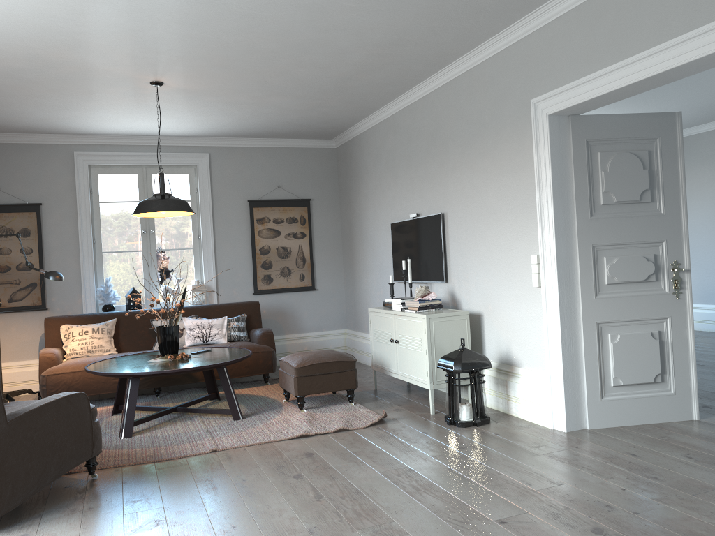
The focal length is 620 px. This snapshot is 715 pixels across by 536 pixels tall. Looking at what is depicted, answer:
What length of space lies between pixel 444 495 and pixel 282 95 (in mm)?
3878

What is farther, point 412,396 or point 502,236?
point 412,396

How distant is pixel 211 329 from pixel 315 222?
6.82 feet

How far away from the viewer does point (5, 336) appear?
254 inches

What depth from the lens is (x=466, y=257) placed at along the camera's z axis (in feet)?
16.7

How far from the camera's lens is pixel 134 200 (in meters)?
6.99

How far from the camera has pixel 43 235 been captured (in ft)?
21.7

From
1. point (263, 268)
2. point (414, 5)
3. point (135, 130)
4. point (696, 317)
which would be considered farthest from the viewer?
point (696, 317)

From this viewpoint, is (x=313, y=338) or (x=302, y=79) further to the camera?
(x=313, y=338)

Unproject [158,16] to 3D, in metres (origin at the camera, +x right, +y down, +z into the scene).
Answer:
(-1.20, -1.50, 3.75)

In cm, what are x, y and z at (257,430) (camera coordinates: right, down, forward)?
(-72, 120, 448)

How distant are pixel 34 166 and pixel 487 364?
5.20 meters

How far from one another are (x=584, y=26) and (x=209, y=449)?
11.6 feet

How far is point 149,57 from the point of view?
4.44 m

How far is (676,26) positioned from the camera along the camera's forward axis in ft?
10.2

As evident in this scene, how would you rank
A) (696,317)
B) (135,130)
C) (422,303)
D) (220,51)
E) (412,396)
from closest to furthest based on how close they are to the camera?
(220,51) → (422,303) → (412,396) → (135,130) → (696,317)

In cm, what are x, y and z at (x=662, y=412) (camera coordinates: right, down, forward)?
(203, 99, 412)

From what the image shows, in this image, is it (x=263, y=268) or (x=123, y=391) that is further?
(x=263, y=268)

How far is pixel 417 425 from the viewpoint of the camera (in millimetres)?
4403

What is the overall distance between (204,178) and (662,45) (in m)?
5.27

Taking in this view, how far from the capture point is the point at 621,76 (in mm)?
3422

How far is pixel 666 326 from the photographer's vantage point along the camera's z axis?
13.6ft

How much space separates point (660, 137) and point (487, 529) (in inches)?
113
